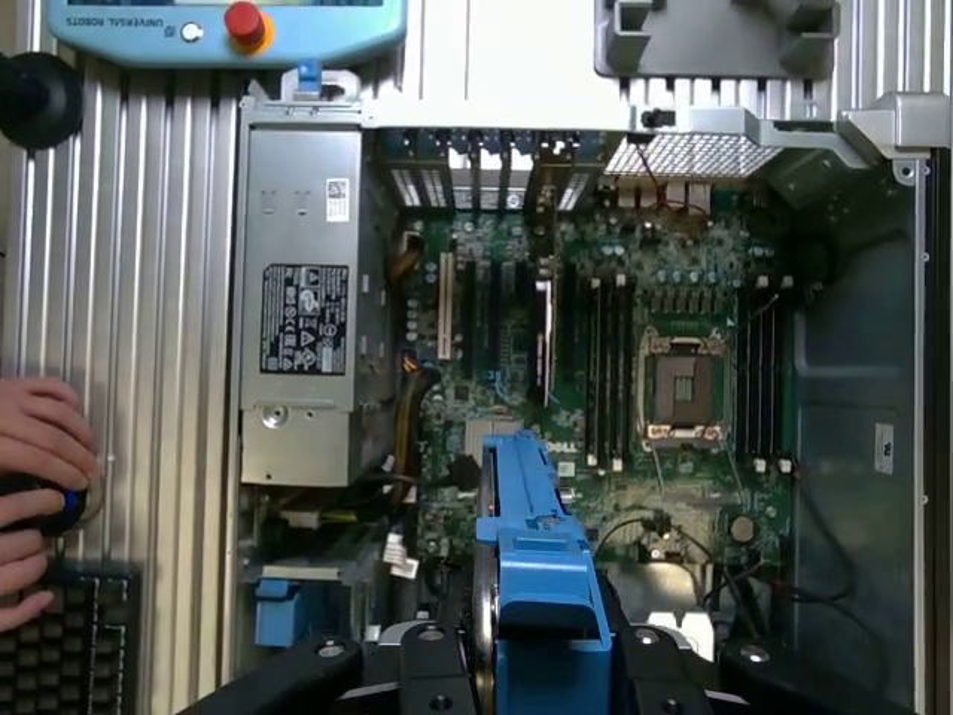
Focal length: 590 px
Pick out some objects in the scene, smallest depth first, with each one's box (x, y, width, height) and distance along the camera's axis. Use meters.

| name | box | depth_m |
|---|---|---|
| gray plastic bracket | [837, 92, 115, 69] | 0.337 |
| silver power supply unit | [241, 127, 154, 360] | 0.341 |
| black computer keyboard | [0, 571, 138, 144] | 0.473 |
| black round knob | [0, 474, 88, 62] | 0.475 |
| black memory module slot | [584, 282, 18, 183] | 0.477 |
| black memory module slot | [597, 277, 21, 192] | 0.480 |
| black memory module slot | [612, 276, 19, 195] | 0.481 |
| black memory module slot | [618, 285, 18, 181] | 0.481 |
| green computer motherboard | [401, 188, 391, 375] | 0.485 |
| black memory module slot | [457, 261, 22, 117] | 0.486 |
| black memory module slot | [487, 261, 16, 111] | 0.487 |
| gray plastic bracket | [594, 0, 246, 79] | 0.503 |
| black round knob | [0, 52, 83, 98] | 0.503 |

